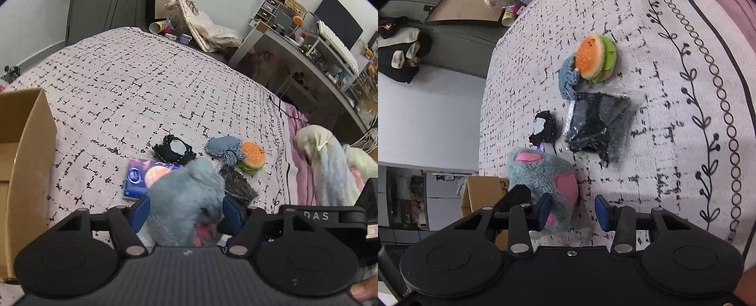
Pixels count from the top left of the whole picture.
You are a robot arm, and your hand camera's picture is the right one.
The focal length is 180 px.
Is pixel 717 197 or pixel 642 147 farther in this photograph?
pixel 642 147

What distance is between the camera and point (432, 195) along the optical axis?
6.103 ft

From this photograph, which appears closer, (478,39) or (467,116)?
(478,39)

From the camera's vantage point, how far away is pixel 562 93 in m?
0.214

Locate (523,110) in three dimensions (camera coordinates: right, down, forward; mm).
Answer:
(-95, -89, 331)

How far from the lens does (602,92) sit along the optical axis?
17.3 cm

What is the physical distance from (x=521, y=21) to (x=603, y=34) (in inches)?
16.83

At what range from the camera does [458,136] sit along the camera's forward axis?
127.8 cm

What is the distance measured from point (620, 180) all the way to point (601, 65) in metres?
0.114

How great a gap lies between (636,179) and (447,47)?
161.4 centimetres

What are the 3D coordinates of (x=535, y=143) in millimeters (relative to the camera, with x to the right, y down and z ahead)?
(-54, -18, 259)

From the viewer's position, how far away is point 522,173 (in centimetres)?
17.2

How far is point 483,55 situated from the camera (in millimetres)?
1180

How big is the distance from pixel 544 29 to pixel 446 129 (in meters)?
1.337

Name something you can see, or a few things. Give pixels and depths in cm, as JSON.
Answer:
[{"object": "burger plush", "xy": [593, 56], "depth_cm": 15.4}, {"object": "plush toy", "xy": [544, 174], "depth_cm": 17.1}]

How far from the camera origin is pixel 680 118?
131 mm

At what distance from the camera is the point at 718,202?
106 millimetres
